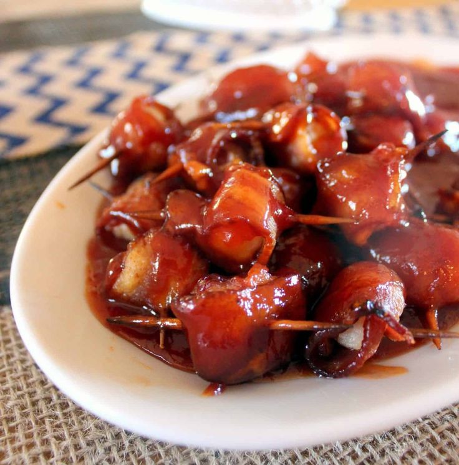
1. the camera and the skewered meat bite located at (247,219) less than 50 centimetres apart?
Yes
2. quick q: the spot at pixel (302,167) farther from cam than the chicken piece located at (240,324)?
Yes
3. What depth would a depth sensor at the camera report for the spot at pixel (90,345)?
Approximately 22.6 centimetres
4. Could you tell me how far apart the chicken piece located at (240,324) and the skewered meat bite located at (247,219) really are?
Approximately 3.1 centimetres
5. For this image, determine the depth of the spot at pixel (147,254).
Approximately 23.6 centimetres
